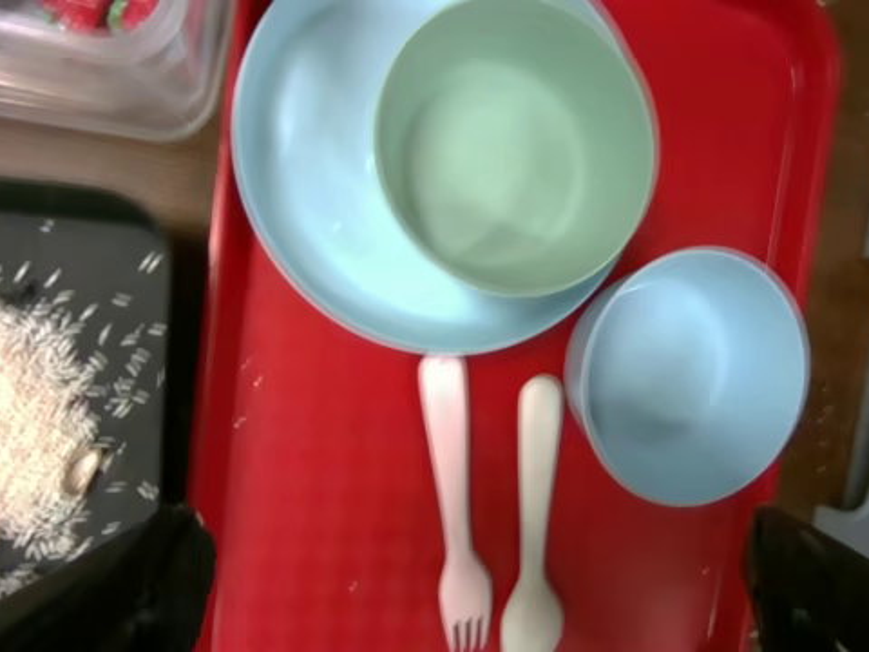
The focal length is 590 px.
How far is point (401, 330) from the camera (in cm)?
26.7
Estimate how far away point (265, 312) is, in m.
0.264
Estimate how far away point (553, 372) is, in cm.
30.0
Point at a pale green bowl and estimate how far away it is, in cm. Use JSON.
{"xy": [516, 134], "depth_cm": 28.1}
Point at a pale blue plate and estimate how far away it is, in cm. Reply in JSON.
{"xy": [346, 256], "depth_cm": 26.6}
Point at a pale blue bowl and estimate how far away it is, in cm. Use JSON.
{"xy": [688, 343], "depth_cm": 31.2}
